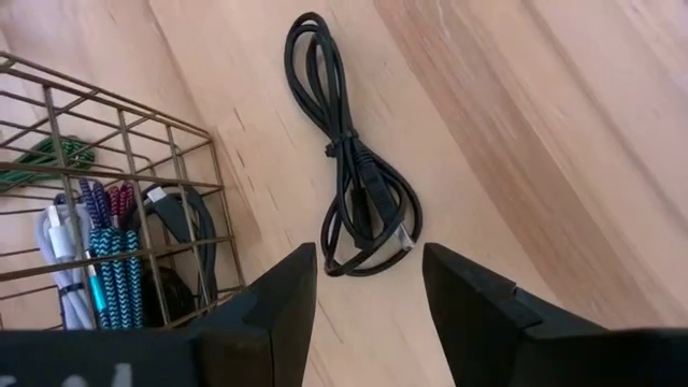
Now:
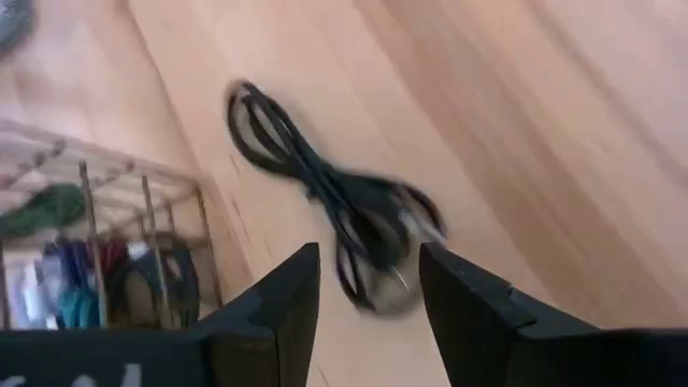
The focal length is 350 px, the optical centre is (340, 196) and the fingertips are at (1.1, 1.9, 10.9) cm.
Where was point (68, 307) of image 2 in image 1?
[100, 242]
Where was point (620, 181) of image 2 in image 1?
[586, 159]
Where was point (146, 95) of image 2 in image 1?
[148, 47]
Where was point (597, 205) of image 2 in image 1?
[566, 179]
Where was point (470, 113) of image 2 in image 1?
[463, 90]
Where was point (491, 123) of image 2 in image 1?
[482, 102]
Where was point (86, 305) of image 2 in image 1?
[116, 240]
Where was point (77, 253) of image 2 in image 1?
[100, 196]
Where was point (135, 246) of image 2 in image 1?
[153, 192]
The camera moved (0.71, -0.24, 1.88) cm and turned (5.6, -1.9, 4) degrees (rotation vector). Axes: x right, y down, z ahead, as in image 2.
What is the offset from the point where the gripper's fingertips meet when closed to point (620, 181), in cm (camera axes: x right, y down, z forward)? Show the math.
Match in image 1: (586, 159)
Lens distortion: small
With the camera's turn undone = (586, 159) rotated by (-5.6, 1.9, -4) degrees = (600, 175)
Shift in x = 600 − 620 = -20 px
Pixels from centre = 600 − 340 = 260 px
Depth = (focal length × move right − pixels from centre × move ahead) ÷ shift = (350 × 0.71 − 260 × 1.88) ÷ (-20) = (248.5 − 488.8) ÷ (-20) = -240.3 ÷ (-20) = 12.0 cm
Right of the camera = (x − centre x) × depth ÷ focal length = (620 − 340) × 12.0 ÷ 350 = 9.6 cm
Down from the camera = (y − centre y) × depth ÷ focal length = (181 − 196) × 12.0 ÷ 350 = -0.5 cm
From the fingertips = (right, down, depth) − fingertips = (9.6, -0.5, 12.0) − (1.1, 1.9, 10.9) = (8.5, -2.4, 1.1) cm
Between the fingers? no
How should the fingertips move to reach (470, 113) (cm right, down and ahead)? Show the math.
Match in image 1: (463, 90)
Lens distortion: small
With the camera's turn undone = (463, 90) rotated by (-5.6, 1.9, -4) degrees = (466, 117)
Shift in x = 466 − 470 = -4 px, too small to triangulate
Estimated depth ≈ 13.3 cm
Right of the camera = (x − centre x) × depth ÷ focal length = (470 − 340) × 13.3 ÷ 350 = 4.9 cm
Down from the camera = (y − centre y) × depth ÷ focal length = (113 − 196) × 13.3 ÷ 350 = -3.2 cm
From the fingertips = (right, down, depth) − fingertips = (4.9, -3.2, 13.3) − (1.1, 1.9, 10.9) = (3.8, -5.1, 2.4) cm
Between the fingers? no
